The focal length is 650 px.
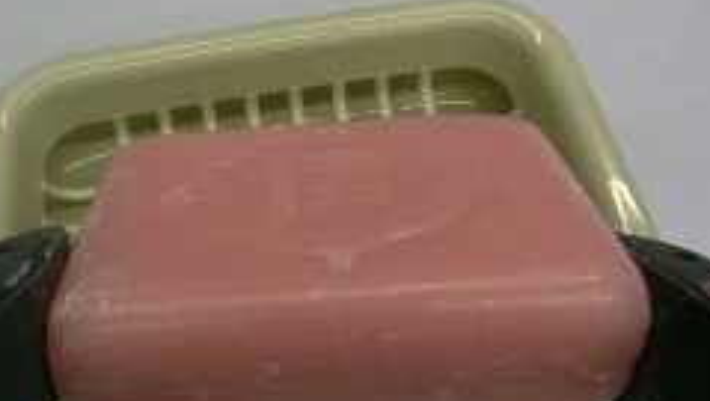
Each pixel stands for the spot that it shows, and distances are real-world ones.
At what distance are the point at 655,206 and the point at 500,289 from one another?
0.10 m

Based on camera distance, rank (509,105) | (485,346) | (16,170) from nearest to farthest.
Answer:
(485,346), (16,170), (509,105)

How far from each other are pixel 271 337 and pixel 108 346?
1.9 cm

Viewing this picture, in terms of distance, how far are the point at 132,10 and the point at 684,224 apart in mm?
152

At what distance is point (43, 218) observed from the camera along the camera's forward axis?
12.8cm

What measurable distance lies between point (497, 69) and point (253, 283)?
8.8 centimetres

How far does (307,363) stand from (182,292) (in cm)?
1.6

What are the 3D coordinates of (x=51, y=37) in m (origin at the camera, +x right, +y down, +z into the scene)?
(-0.085, -0.046, 0.173)

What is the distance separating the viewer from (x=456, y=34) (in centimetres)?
14.0

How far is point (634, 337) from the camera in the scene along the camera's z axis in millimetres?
79

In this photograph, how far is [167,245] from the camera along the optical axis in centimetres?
7.8

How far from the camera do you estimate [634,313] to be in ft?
0.26

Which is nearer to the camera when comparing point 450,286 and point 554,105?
point 450,286

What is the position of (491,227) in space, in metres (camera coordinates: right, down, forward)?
(0.017, 0.003, 0.083)

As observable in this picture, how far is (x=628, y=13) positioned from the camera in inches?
7.43

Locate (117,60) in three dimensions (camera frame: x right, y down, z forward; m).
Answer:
(-0.050, -0.029, 0.131)

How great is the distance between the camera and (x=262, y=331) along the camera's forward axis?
7.1cm

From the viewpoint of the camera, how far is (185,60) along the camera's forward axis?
0.435 feet

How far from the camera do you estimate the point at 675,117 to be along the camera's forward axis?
0.17 metres

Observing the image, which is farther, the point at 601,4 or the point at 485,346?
the point at 601,4

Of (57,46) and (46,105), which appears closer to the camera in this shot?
(46,105)

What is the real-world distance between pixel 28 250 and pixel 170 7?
119mm

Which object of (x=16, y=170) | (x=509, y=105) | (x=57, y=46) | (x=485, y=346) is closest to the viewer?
(x=485, y=346)
